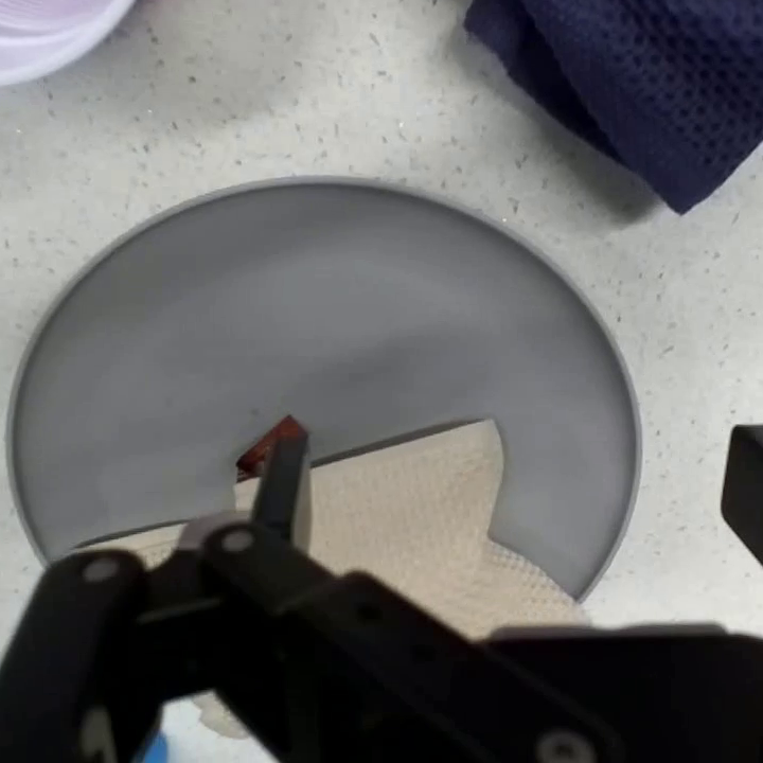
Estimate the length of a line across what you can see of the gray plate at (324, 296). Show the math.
Real size ≈ 24.2 cm
Opposite edges: (22, 359), (632, 400)
Size in the image = √((632 − 22)² + (400 − 359)²) = 611 px
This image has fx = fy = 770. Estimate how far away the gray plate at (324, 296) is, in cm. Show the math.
Depth = focal length × real size ÷ size in the image = 770 × 24.2 ÷ 611 = 30.5 cm
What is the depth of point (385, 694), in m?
0.078
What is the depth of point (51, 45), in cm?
16.7
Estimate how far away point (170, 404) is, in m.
0.324
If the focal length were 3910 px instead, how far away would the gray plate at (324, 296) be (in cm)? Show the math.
Depth = focal length × real size ÷ size in the image = 3910 × 24.2 ÷ 611 = 154.9 cm
